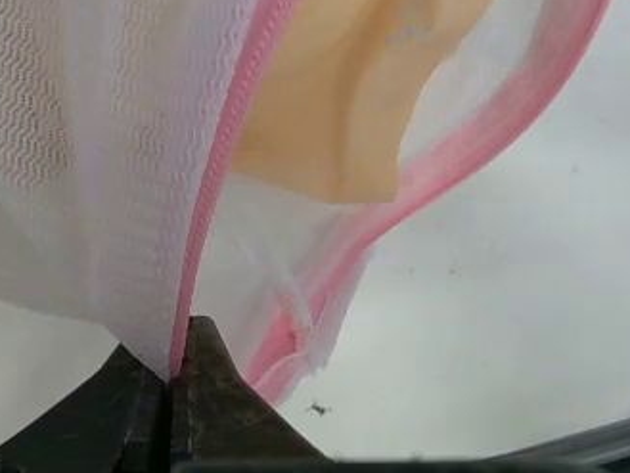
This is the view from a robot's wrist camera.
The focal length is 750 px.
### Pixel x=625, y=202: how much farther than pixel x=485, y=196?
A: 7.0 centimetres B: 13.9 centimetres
A

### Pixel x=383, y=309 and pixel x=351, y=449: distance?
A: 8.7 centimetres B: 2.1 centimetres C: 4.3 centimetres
A

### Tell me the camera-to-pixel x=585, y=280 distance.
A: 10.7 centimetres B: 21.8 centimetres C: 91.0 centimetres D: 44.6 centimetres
D

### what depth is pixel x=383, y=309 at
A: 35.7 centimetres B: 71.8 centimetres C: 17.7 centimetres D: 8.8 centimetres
A

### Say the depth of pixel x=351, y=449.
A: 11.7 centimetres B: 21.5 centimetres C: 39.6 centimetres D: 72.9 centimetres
C

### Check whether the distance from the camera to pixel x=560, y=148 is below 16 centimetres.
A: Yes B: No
B

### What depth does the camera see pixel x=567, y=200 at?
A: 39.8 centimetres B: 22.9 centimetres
A

